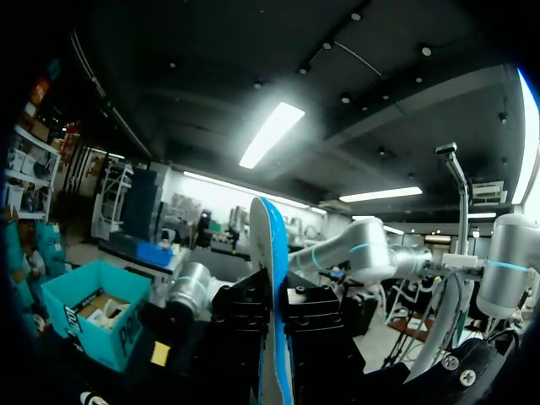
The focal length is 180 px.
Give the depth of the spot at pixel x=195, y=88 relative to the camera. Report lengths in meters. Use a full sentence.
The spot at pixel x=195, y=88 lies at roughly 2.05 m from the camera.
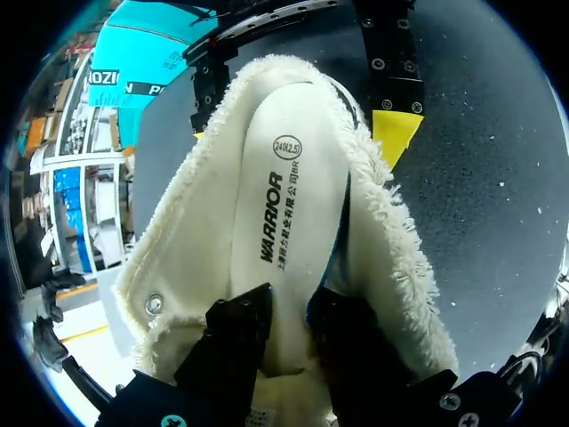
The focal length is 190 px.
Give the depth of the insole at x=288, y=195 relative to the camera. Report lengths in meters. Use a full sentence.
The insole at x=288, y=195 lies at roughly 0.09 m from the camera.
